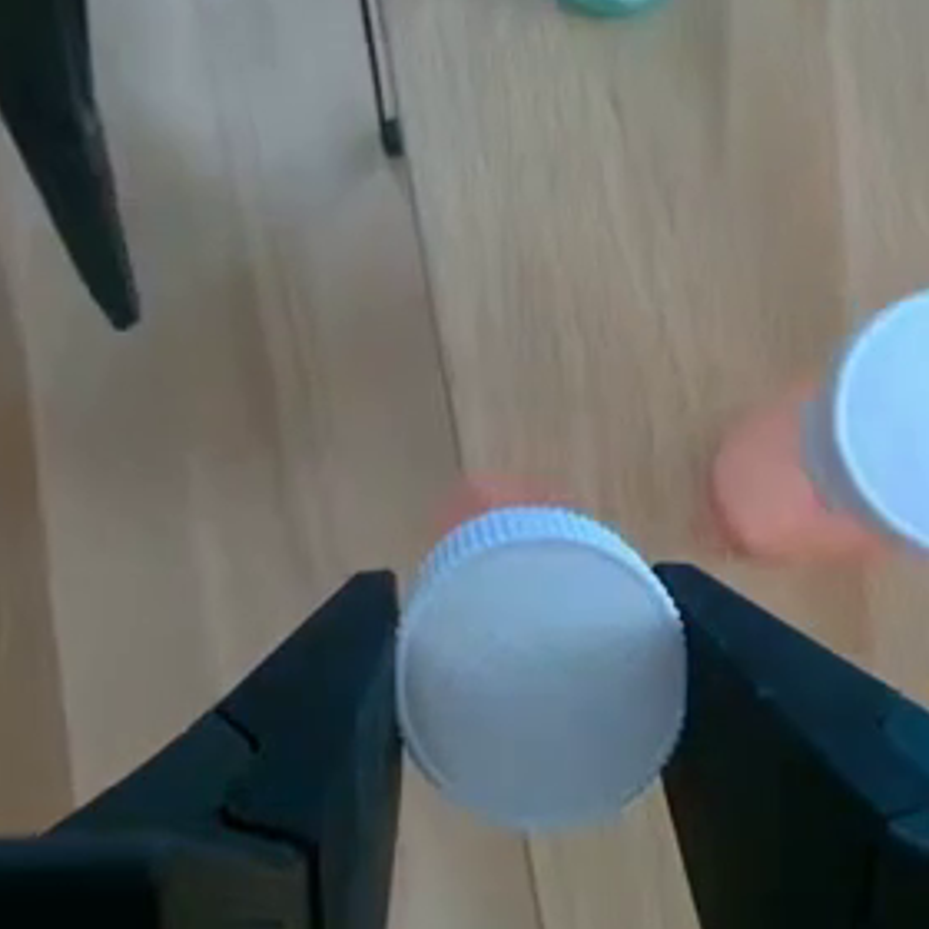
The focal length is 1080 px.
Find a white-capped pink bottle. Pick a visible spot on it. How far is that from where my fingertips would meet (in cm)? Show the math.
Where the fingertips would meet: at (533, 612), depth ≈ 10.9 cm
White-capped pink bottle: at (545, 658), depth ≈ 9.1 cm
Ahead = object depth - fingertip depth = 9.1 - 10.9 = -1.8 cm
Right of the fingertips ≈ -0.1 cm
Down from the fingertips ≈ 0.1 cm
Total distance = √(ahead² + right² + down²) = √((-1.8)² + (-0.1)² + 0.1²) = 1.8 cm
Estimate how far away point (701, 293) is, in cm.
16.7
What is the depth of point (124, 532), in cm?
31.1
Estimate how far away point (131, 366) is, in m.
0.32
